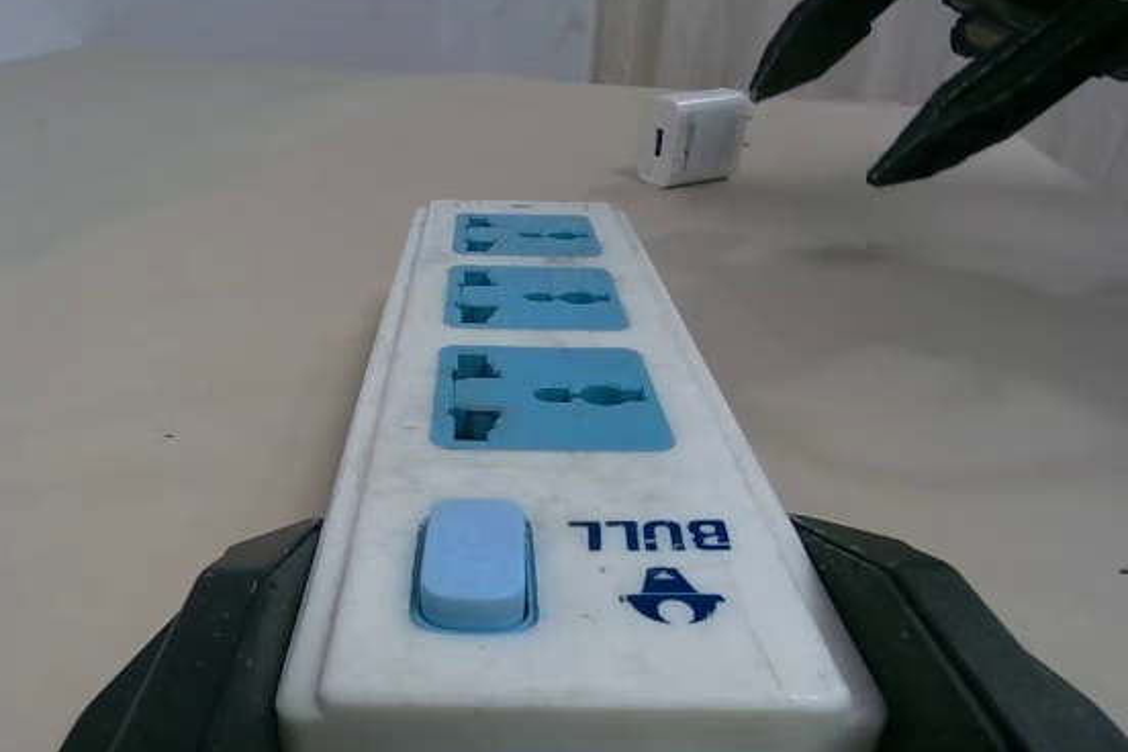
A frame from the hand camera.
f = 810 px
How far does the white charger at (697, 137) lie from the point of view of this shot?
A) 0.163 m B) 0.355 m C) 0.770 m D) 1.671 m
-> B) 0.355 m
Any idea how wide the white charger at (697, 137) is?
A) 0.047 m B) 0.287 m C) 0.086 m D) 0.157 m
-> A) 0.047 m
